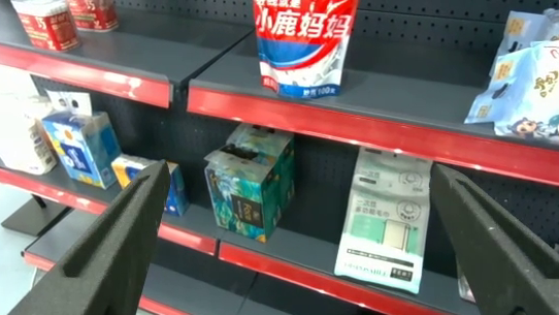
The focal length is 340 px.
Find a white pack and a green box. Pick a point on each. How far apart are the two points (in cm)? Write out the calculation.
White pack: pixel (386, 210), depth ≈ 71.6 cm
Green box: pixel (248, 177), depth ≈ 65.7 cm
Gap in the image plane ≈ 29.5 cm
Depth gap = 71.6 - 65.7 = 5.9 cm
Straight-line distance = √(gap in the image plane² + depth gap²) = √(29.5² + 5.9²) = 30.1 cm
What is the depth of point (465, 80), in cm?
52.6
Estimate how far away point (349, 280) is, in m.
0.70
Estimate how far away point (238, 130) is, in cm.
75.1
